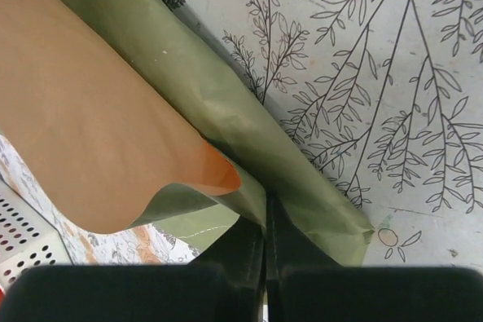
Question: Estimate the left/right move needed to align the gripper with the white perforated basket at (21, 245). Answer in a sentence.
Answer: For the fingers to line up with the white perforated basket at (21, 245), the hand should shift 32.3cm to the left.

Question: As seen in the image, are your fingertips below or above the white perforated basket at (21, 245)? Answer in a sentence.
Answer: The fingertips appear above the white perforated basket at (21, 245) in the image.

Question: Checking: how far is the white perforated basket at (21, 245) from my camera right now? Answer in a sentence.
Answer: The white perforated basket at (21, 245) has a depth from the camera of 44.6cm.

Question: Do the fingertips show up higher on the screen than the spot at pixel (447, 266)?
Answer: Yes.

